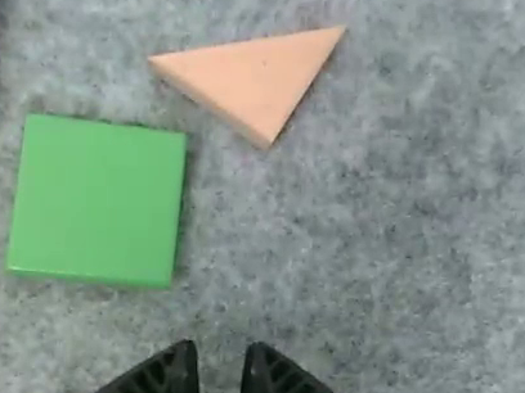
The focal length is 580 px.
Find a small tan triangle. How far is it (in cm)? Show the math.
Location: (255, 75)
Opposite edges: (246, 39), (263, 147)
Apparent size = √((263 − 246)² + (147 − 39)²) = 109 px
True size ≈ 2.4 cm
Distance = focal length × true size ÷ apparent size = 580 × 2.4 ÷ 109 = 12.8 cm
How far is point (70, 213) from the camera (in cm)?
12.2
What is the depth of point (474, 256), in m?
0.142
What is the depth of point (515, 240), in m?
0.143
